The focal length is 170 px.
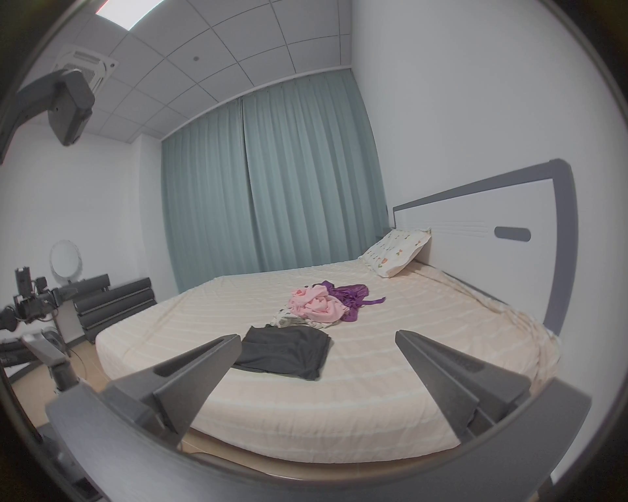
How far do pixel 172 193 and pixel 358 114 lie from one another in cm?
293.3

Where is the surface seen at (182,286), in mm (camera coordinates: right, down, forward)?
(-2193, 587, 2368)

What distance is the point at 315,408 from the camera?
28.3cm

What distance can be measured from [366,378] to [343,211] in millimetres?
1750

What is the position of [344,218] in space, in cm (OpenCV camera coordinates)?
(35.2, -38.2, 191.1)

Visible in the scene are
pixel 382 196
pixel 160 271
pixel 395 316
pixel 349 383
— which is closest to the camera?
pixel 349 383

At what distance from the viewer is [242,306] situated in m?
0.912

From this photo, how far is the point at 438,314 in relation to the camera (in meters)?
0.505

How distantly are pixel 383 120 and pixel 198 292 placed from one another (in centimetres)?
229.0

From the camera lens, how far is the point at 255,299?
100.2 centimetres

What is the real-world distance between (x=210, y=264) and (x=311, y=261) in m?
1.480

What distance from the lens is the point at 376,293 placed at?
0.799 meters

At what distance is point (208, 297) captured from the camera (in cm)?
112.3

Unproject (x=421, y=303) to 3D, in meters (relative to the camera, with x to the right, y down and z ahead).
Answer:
(0.447, 0.214, 0.614)

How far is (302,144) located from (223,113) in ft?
4.607

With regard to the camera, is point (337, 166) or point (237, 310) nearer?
point (237, 310)

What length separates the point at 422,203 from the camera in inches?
37.93

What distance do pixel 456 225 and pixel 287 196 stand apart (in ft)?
5.626

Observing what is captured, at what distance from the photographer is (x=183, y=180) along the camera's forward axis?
2094 mm

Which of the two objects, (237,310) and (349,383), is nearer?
(349,383)

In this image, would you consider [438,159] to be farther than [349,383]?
Yes

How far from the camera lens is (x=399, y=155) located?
3.872ft

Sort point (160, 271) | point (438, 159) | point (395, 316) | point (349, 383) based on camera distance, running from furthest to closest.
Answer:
1. point (160, 271)
2. point (438, 159)
3. point (395, 316)
4. point (349, 383)
